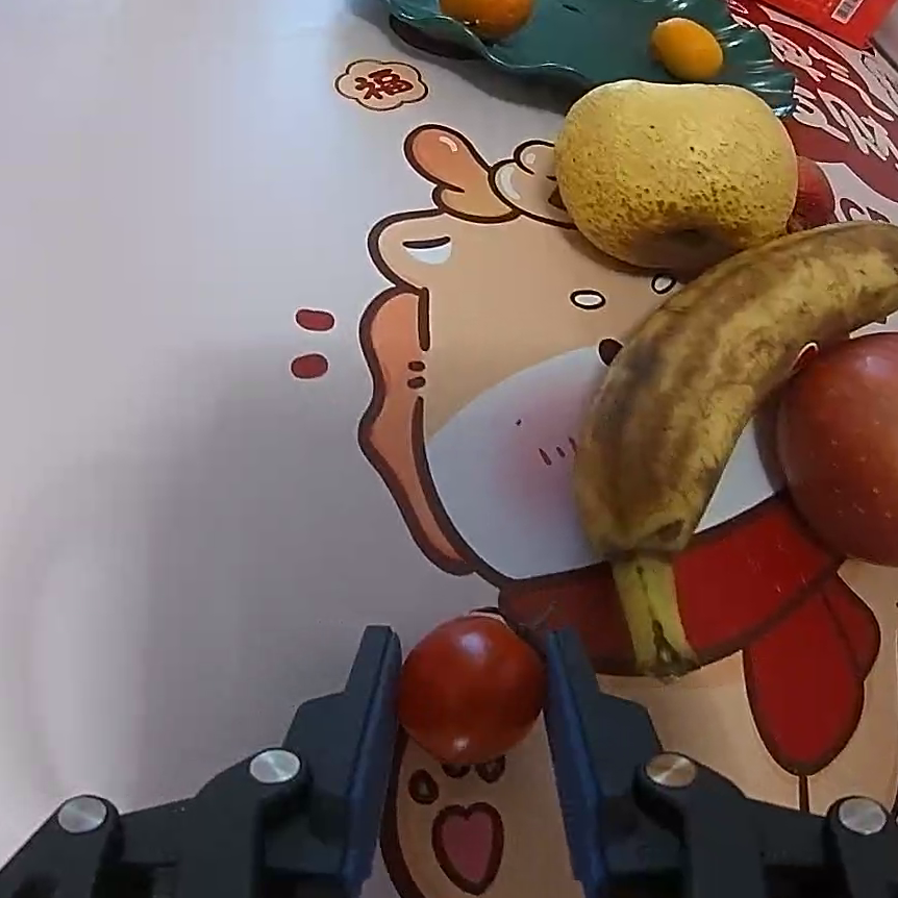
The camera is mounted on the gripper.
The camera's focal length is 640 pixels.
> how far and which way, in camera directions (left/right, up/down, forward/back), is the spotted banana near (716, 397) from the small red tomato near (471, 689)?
5.6 centimeters right; 5.4 centimeters up; 3.2 centimeters forward
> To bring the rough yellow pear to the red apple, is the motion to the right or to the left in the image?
right
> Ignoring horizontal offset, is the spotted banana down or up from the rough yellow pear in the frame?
down
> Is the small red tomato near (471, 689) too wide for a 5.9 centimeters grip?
nope
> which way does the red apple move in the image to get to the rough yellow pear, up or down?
up
